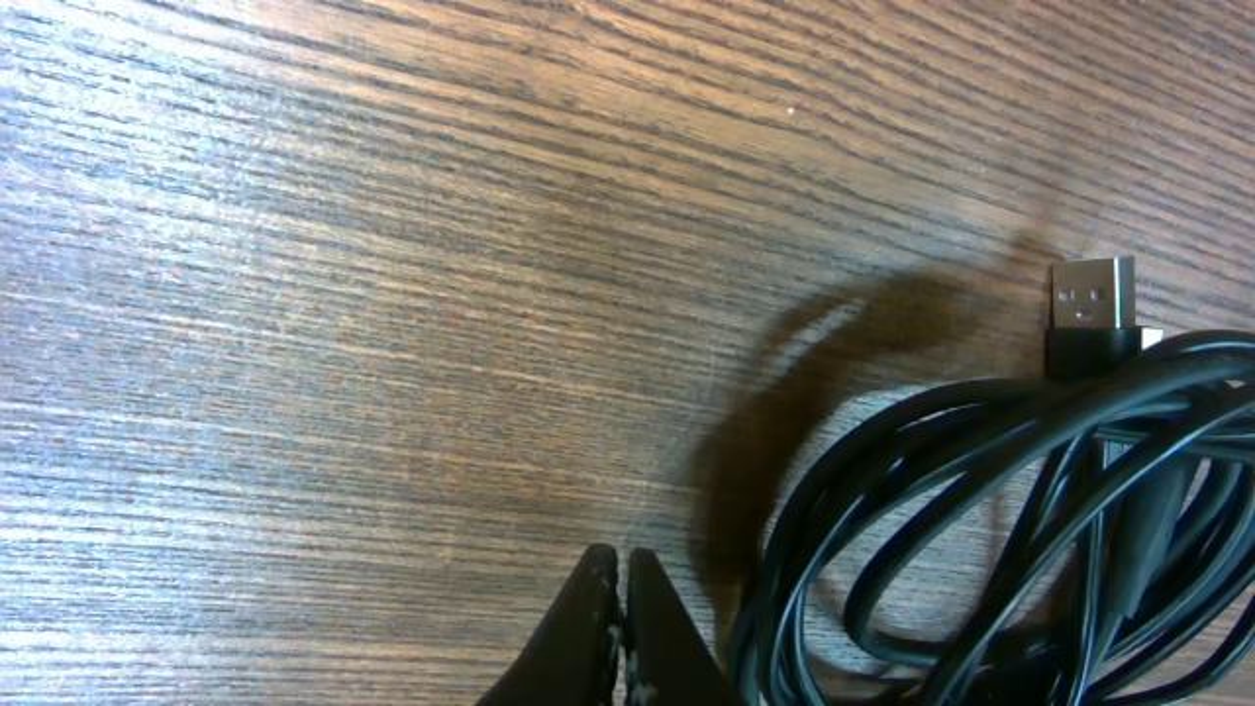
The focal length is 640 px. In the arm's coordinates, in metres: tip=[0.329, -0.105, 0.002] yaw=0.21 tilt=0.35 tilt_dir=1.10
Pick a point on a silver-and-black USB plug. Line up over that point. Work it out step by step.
Silver-and-black USB plug: pixel (1089, 304)
Spot straight below the gripper: (604, 535)
Gap right in the picture ≈ 0.085 m
Gap up in the picture ≈ 0.040 m
Picture right, in the arm's axes = (cos(yaw), sin(yaw)) = (cos(0.21), sin(0.21)) = (0.978, 0.208)
Picture up, in the arm's axes = (-sin(yaw), cos(yaw)) = (-0.208, 0.978)
Move = gap right × picture right + gap up × picture up = 0.085 × (0.978, 0.208) + 0.040 × (-0.208, 0.978) = (0.075, 0.057) m
New position = tip + move = (0.329, -0.105) + (0.075, 0.057) = (0.404, -0.048) m
Length of the move = √(0.075² + 0.057²) = 0.094 m
Lined up before the move (within 0.02 m)? 0.094 ≥ 0.02, so no
